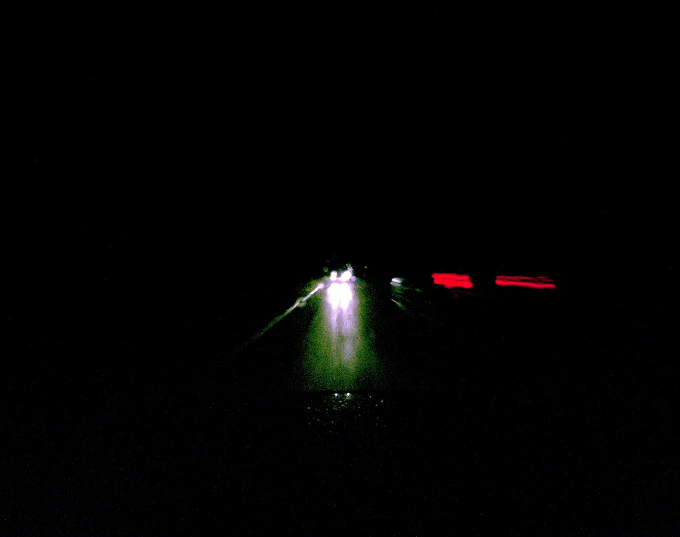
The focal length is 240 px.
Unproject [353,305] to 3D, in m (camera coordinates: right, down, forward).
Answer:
(0.57, 1.59, 10.98)

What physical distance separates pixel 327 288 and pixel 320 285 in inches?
113

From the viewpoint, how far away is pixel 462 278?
15.9 ft

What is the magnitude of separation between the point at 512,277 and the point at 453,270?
1308 mm

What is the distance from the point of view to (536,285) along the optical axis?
4.06 meters

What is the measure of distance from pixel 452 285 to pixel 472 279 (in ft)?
2.55

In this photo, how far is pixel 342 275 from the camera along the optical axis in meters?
31.8

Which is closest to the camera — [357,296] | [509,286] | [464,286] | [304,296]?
[509,286]

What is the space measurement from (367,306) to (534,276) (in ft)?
23.1

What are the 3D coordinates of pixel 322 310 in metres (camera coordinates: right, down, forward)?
(-0.79, 1.66, 10.03)

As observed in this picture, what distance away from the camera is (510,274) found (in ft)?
13.2

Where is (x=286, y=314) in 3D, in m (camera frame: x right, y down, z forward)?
(-2.03, 1.62, 8.93)

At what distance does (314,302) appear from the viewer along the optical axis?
12.3 meters

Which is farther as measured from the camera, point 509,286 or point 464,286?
point 464,286

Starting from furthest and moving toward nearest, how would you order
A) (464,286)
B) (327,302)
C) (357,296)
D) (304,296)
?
1. (357,296)
2. (304,296)
3. (327,302)
4. (464,286)

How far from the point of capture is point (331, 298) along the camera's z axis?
14.1 meters

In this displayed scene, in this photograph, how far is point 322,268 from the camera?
252 feet

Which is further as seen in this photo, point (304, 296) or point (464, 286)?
point (304, 296)

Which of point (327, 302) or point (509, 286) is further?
point (327, 302)

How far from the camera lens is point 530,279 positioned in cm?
406

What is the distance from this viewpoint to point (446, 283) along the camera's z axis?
18.2ft

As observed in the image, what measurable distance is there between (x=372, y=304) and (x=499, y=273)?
7.27m

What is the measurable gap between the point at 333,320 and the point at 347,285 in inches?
707
